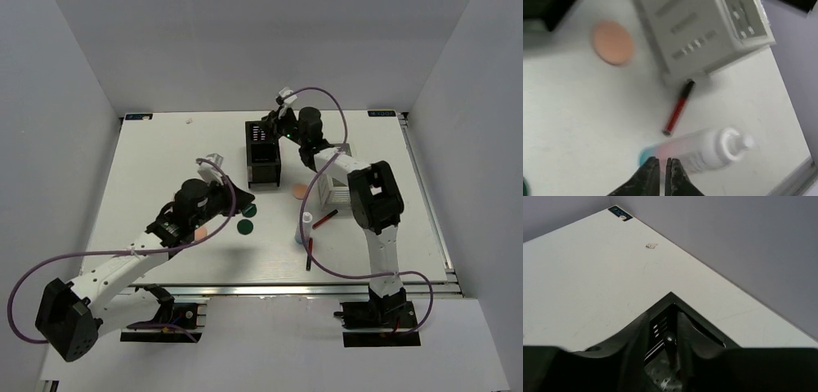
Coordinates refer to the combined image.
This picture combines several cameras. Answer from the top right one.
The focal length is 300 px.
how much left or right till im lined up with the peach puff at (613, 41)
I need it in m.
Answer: 0.08 metres left
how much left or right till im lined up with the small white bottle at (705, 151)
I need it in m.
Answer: 0.04 metres right
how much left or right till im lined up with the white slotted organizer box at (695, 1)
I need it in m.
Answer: 0.03 metres right
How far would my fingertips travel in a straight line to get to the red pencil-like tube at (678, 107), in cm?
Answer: ~30 centimetres
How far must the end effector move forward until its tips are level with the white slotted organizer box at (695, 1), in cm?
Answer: ~27 centimetres
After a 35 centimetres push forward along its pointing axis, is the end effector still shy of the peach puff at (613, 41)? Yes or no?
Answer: no
